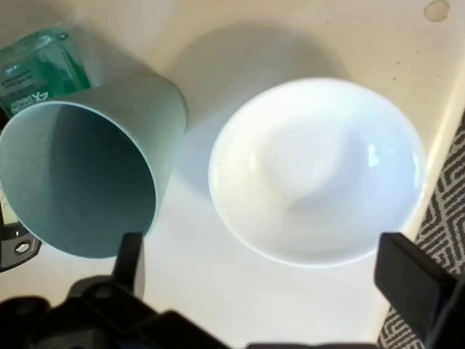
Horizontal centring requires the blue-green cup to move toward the right.
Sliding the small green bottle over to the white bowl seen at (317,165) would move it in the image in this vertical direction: down.
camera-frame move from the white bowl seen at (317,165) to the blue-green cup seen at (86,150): 16.1 cm left, 0.9 cm up and 1.7 cm back
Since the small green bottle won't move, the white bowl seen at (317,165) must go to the left in the image to meet it.
